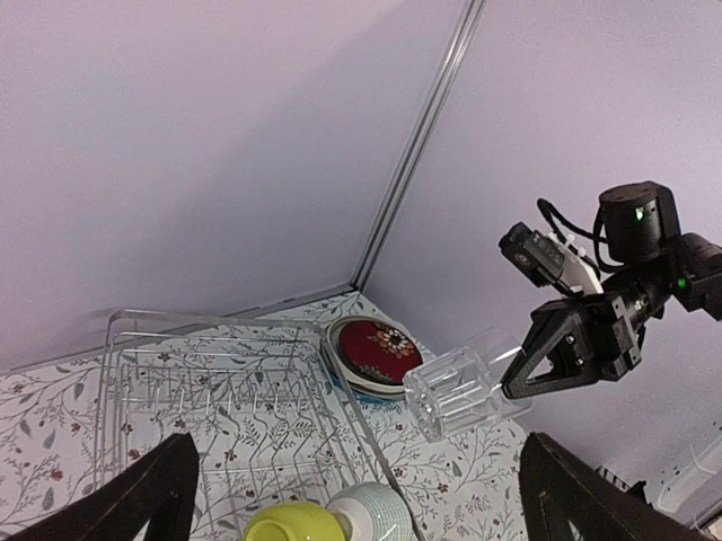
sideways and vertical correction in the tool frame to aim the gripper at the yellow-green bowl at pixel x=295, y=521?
left: 59 mm, down: 261 mm
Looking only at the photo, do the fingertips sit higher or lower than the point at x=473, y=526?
higher
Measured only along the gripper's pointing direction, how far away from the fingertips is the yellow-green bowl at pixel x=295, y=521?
about 109 mm
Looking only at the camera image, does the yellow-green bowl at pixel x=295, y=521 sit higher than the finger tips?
no
